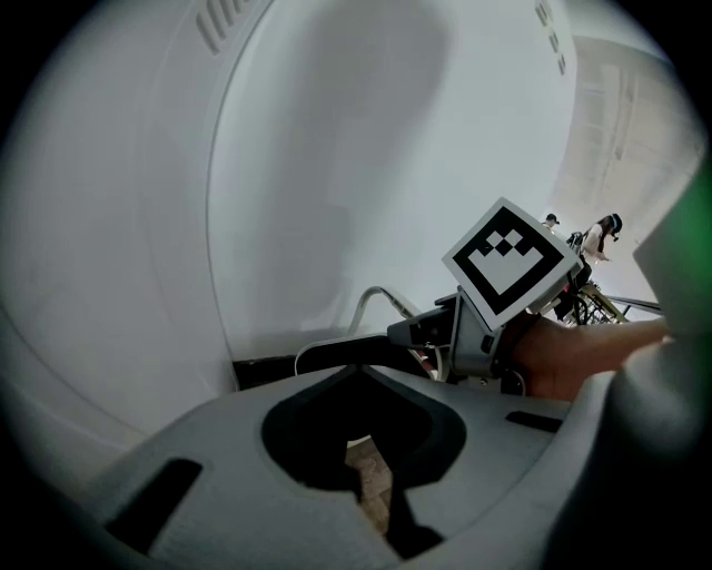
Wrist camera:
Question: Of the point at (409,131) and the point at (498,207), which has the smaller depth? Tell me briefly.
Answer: It's the point at (498,207).

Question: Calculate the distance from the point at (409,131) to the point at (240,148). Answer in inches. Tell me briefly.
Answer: Best guess: 8.3in.

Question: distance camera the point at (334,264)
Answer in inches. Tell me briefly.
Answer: The depth is 10.3in.

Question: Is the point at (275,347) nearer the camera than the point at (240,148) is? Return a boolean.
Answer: false

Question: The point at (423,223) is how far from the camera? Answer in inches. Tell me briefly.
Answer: It's 11.3in away.

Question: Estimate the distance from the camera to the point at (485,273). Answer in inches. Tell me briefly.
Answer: Looks like 3.6in.

